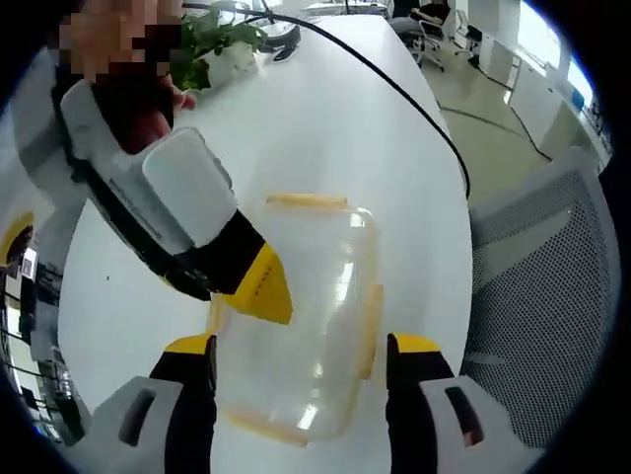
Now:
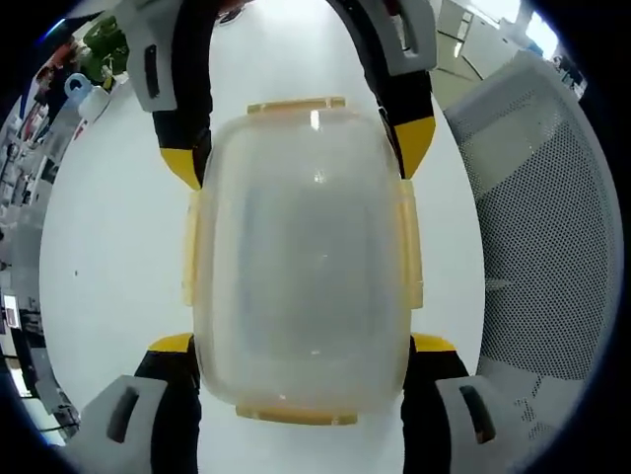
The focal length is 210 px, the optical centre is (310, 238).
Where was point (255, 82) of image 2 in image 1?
[293, 155]
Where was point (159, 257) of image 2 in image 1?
[186, 305]
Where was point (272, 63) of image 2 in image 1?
[313, 132]
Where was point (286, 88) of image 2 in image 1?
[320, 170]
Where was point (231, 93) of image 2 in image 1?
[269, 162]
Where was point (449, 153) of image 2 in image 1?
[461, 266]
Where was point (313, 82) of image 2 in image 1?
[346, 167]
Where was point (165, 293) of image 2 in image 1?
[187, 334]
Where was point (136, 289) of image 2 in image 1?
[163, 321]
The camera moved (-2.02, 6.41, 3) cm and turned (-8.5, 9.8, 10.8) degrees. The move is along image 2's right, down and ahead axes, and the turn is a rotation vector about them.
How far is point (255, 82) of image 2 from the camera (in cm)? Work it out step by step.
In image 1: (293, 155)
Lens distortion: too large to triangulate
Depth ≈ 21.4 cm
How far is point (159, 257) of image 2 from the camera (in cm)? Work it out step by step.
In image 1: (186, 305)
Lens distortion: too large to triangulate
Depth ≈ 17.5 cm
